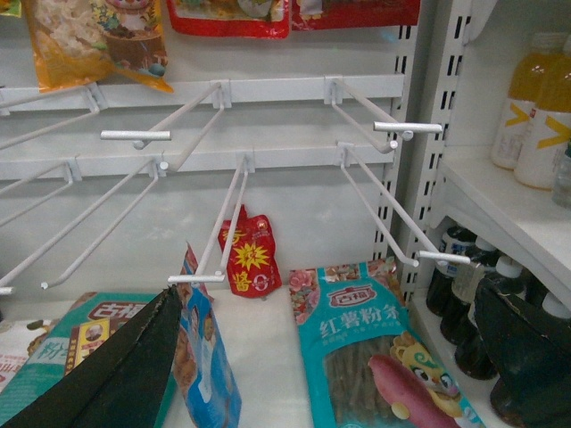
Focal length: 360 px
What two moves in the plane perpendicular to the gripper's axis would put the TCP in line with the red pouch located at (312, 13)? right 1.6 cm and up 7.1 cm
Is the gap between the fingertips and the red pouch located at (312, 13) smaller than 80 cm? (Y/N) Y
